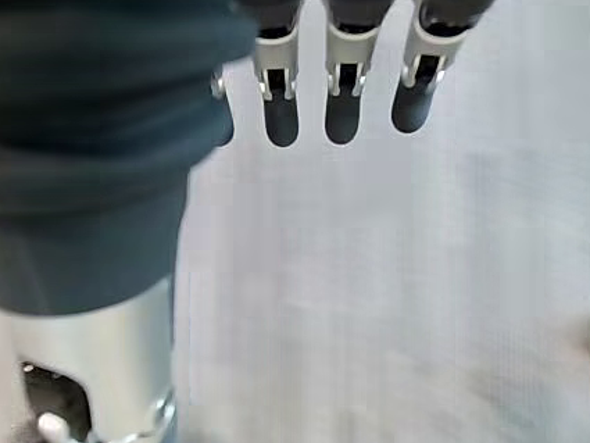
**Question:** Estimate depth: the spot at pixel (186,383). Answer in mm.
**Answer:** 933 mm

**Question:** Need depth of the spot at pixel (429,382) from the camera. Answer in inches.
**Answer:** 25 in

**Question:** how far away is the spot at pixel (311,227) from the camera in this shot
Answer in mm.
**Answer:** 772 mm

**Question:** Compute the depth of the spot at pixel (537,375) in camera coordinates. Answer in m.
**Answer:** 0.55 m

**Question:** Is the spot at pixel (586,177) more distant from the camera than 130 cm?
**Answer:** No

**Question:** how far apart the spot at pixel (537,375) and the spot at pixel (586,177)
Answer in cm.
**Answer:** 24 cm

